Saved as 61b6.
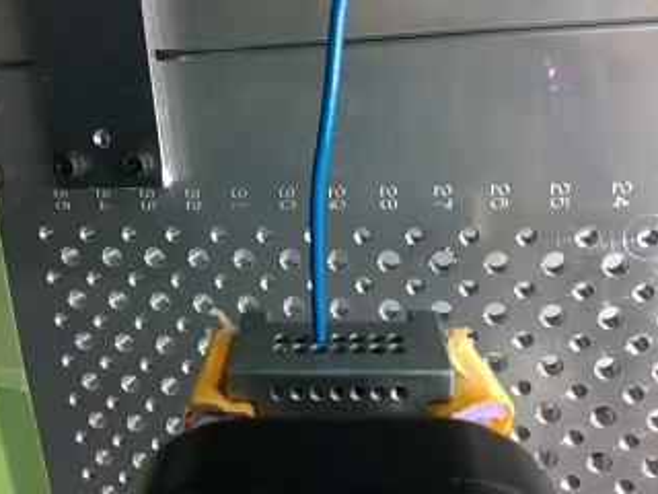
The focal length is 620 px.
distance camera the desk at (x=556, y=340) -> 0.232m.
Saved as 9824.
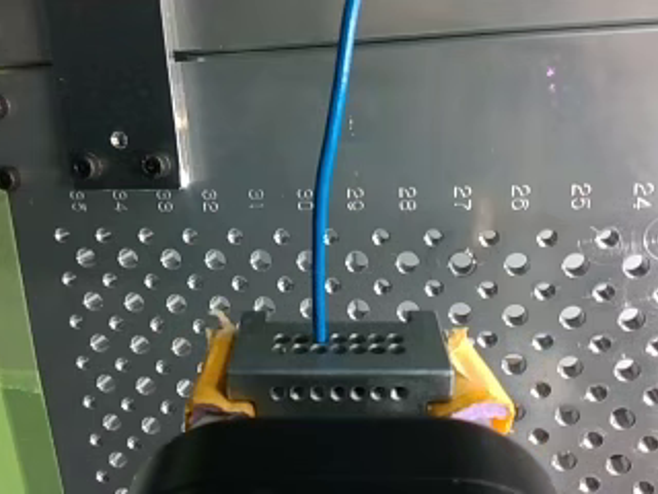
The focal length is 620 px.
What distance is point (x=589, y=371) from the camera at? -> 0.233m.
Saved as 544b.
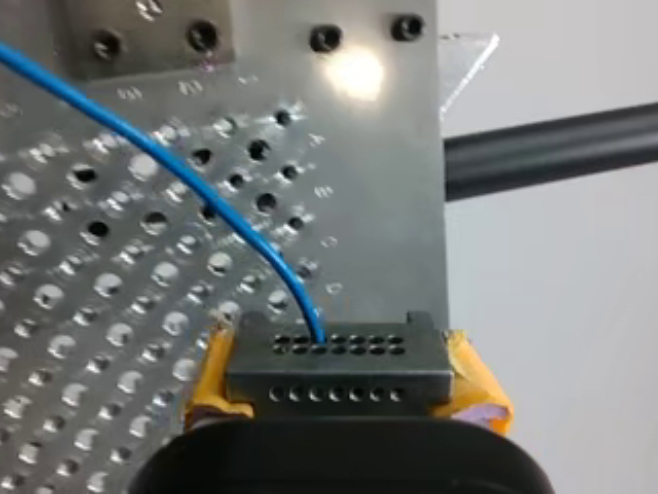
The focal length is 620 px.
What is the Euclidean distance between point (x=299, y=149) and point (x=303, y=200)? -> 0.019m.
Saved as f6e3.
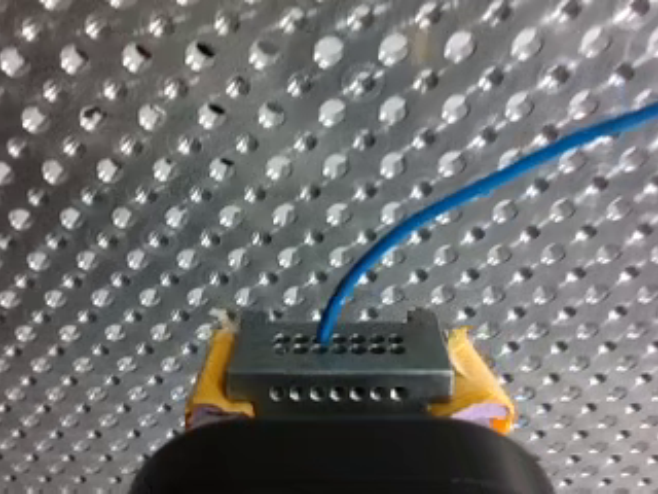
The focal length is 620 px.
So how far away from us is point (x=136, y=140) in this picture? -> 0.214m.
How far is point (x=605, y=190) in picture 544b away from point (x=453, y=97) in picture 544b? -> 0.114m.
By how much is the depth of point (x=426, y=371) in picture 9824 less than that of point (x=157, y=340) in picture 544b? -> 0.131m.
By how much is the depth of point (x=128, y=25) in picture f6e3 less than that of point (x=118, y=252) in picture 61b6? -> 0.075m.
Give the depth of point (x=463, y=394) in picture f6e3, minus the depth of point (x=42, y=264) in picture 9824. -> -0.163m.
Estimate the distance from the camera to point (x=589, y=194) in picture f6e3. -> 0.219m.
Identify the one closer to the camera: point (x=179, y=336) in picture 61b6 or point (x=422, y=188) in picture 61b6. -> Point (x=422, y=188) in picture 61b6.
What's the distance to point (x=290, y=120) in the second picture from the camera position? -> 0.234m.
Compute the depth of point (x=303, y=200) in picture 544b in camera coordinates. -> 0.233m.
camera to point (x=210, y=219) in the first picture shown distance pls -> 0.251m.
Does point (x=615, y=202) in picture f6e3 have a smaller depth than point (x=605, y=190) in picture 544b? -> Yes.
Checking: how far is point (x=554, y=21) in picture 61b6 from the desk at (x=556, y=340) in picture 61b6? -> 0.112m.
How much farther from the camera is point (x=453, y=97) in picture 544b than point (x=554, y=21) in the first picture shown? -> 0.047m.
